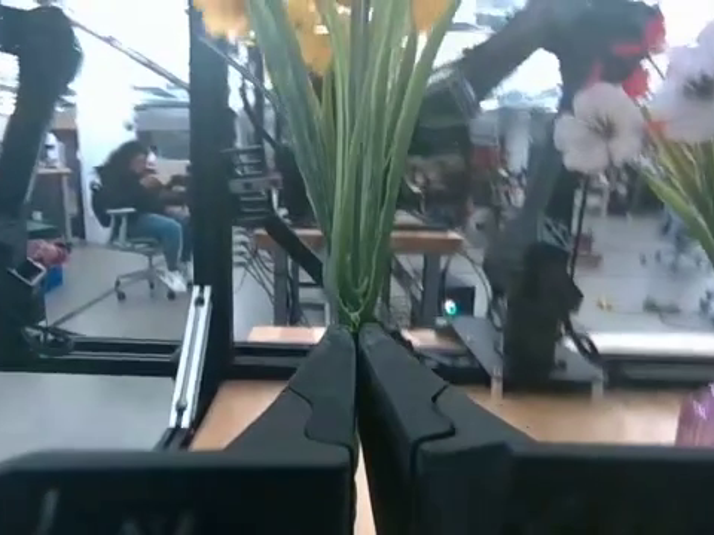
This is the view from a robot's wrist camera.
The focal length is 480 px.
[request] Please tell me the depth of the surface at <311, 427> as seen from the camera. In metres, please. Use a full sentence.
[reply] The surface at <311, 427> is at a depth of 0.061 metres.
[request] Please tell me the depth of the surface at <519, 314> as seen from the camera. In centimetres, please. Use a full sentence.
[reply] The camera sees the surface at <519, 314> at a depth of 54.7 centimetres.
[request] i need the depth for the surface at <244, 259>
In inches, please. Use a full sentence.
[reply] From the viewpoint of this photo, the surface at <244, 259> is 20.5 inches away.
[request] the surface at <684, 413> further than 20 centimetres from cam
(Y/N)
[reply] Y.
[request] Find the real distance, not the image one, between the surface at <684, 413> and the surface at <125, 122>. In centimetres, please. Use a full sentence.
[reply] The distance separating the surface at <684, 413> and the surface at <125, 122> is roughly 450.4 centimetres.
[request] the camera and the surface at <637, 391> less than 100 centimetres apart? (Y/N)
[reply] Y.
